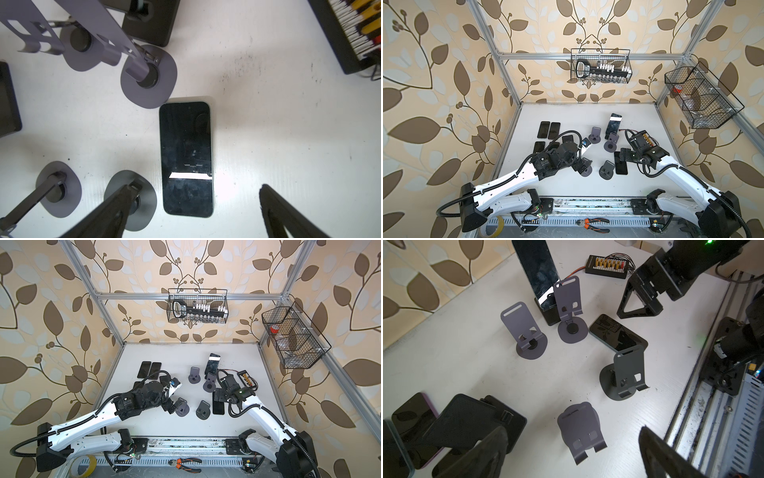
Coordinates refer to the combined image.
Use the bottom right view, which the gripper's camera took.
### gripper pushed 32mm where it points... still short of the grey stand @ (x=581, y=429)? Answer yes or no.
Yes

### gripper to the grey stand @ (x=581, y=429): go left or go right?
Right, that's it.

